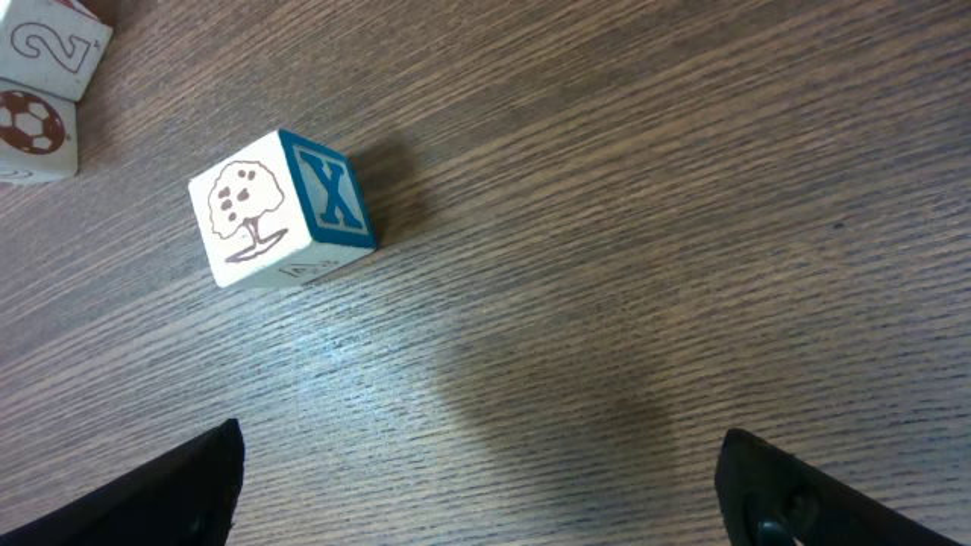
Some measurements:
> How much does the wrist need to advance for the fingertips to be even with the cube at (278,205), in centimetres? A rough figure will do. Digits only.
4
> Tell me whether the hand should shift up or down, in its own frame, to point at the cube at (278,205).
up
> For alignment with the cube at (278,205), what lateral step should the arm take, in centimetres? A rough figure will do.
left by 5
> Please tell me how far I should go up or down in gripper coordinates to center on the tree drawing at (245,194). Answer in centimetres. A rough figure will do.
up by 4
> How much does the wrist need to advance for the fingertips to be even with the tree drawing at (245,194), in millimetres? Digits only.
43
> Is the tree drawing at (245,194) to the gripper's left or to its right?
left
